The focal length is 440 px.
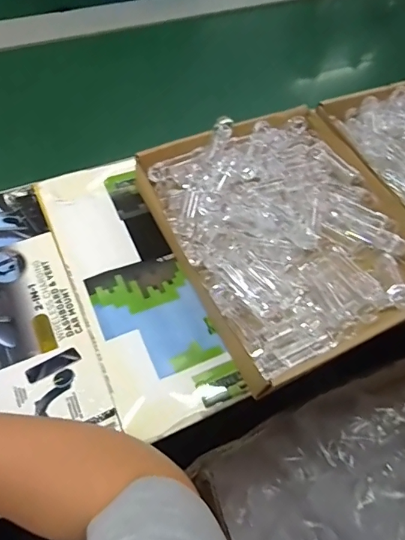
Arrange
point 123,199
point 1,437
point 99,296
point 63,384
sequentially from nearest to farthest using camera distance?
1. point 1,437
2. point 63,384
3. point 99,296
4. point 123,199

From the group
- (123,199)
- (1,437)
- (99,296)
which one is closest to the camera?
(1,437)

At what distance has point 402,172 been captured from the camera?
59.6 centimetres

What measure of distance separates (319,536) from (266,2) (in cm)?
93.5

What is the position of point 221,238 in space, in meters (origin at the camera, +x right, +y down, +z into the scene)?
(0.021, -0.037, 0.506)

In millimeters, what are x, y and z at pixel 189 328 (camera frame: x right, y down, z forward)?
(-14, 61, 484)

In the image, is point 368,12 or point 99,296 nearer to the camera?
point 99,296

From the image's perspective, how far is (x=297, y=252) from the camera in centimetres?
50.4

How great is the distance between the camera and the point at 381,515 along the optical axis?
730 millimetres

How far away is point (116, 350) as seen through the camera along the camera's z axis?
0.458 metres

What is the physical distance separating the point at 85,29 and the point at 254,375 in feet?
2.119

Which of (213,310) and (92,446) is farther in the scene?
(213,310)

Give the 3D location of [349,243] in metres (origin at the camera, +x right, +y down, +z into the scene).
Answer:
(0.178, -0.034, 0.551)

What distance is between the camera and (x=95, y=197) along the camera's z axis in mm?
546

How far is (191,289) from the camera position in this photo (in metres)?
0.507

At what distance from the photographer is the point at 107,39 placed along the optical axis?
0.749 metres

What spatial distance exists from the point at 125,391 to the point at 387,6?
106.2cm

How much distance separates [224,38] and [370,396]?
0.708 metres

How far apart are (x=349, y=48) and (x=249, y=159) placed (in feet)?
2.056

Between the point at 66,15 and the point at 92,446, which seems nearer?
the point at 92,446

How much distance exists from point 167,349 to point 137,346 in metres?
0.031

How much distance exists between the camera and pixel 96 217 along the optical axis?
0.533 metres

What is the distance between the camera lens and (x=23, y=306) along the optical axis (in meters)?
0.467
